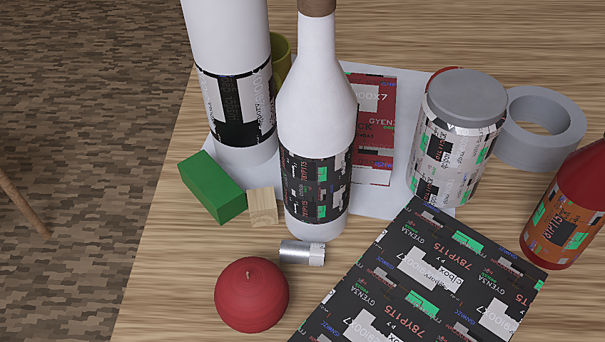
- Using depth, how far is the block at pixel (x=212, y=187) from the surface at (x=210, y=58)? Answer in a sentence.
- A string stretched from the block at pixel (x=212, y=187) to the surface at (x=210, y=58) would measure 154 mm.
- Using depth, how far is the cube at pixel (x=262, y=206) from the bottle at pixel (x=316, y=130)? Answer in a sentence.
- A string stretched from the cube at pixel (x=262, y=206) to the bottle at pixel (x=316, y=130) would measure 171 mm.
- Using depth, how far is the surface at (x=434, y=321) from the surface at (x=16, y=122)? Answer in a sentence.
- A string stretched from the surface at (x=434, y=321) to the surface at (x=16, y=122) would measure 1900 mm.
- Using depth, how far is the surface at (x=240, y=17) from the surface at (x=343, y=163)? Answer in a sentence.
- A string stretched from the surface at (x=240, y=17) to the surface at (x=343, y=163) would measure 175 mm.
